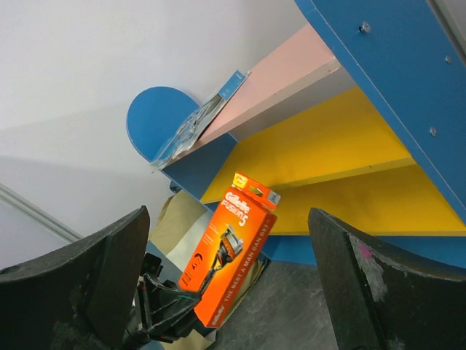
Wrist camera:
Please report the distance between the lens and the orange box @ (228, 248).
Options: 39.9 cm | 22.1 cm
39.9 cm
